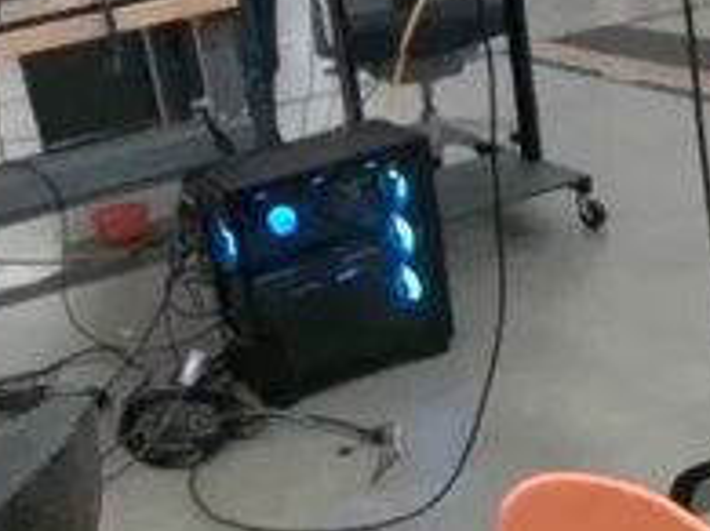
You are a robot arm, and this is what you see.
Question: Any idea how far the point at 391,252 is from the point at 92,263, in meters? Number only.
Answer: 0.639

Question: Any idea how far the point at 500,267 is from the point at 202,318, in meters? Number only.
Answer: 0.605

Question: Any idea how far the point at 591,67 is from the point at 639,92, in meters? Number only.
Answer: 0.342

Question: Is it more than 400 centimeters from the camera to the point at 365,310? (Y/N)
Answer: N

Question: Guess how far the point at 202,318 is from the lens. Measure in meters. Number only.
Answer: 2.373

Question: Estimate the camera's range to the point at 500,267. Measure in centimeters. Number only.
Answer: 235.2

